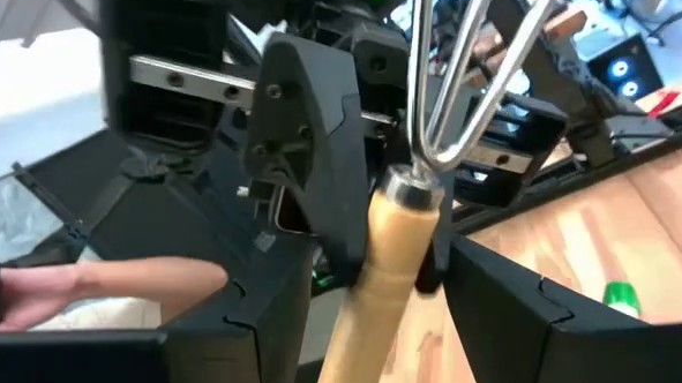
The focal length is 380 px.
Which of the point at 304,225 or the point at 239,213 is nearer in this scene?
the point at 304,225

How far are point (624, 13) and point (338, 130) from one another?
3.599 m

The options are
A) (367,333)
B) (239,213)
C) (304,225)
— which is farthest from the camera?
(239,213)

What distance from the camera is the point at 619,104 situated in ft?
1.628

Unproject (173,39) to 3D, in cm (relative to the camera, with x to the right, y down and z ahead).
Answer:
(-5.7, -5.2, 12.8)

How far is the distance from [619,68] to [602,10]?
5.358 feet

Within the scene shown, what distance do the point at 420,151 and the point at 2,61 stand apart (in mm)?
3859

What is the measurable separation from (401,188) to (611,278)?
1.424ft

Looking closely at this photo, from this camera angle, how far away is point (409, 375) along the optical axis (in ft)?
1.560

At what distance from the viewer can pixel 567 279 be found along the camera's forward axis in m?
0.436

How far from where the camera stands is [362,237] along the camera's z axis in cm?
9.0

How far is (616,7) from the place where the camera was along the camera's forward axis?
2.803 metres

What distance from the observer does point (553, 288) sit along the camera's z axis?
2.84 inches

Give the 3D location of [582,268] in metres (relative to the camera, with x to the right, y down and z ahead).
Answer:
(0.284, 0.090, 0.436)

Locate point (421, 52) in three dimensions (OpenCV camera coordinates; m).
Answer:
(0.018, -0.032, 0.086)

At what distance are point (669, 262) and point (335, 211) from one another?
0.439 m

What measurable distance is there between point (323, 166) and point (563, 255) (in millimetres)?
474

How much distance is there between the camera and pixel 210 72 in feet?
0.438

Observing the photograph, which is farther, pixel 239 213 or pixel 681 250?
pixel 239 213

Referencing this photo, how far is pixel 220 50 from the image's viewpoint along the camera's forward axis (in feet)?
0.445

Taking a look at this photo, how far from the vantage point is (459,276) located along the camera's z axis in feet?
0.304

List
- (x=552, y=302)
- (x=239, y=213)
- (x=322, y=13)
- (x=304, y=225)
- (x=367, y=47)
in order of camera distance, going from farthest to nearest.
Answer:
(x=239, y=213) > (x=304, y=225) > (x=322, y=13) > (x=367, y=47) > (x=552, y=302)

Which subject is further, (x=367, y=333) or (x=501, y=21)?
(x=501, y=21)
